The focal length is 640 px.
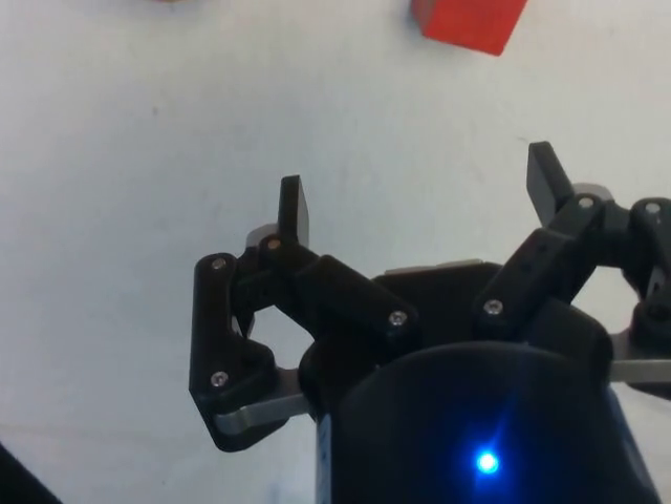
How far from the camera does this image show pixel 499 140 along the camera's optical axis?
46.1cm

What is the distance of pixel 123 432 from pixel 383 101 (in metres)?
0.44

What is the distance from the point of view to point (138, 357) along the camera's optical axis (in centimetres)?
58.3

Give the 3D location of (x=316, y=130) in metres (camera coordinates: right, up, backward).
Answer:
(-0.015, 0.092, -0.443)

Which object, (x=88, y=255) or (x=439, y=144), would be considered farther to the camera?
(x=88, y=255)

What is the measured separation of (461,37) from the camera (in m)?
0.36

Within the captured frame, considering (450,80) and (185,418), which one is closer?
(450,80)

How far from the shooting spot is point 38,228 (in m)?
0.48

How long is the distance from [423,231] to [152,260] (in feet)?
0.71

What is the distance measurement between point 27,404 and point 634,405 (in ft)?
2.05

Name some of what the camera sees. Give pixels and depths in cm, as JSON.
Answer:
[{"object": "cube", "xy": [468, 22], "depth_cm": 35.1}]

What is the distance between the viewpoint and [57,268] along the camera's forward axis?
50.7 cm

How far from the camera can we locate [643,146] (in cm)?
47.4

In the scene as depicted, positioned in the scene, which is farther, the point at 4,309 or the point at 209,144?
the point at 4,309

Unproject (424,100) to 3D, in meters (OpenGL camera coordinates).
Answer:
(0.059, 0.111, -0.435)

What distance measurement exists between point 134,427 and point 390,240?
339 millimetres

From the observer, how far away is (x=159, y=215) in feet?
1.58

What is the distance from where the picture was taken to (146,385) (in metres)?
0.61
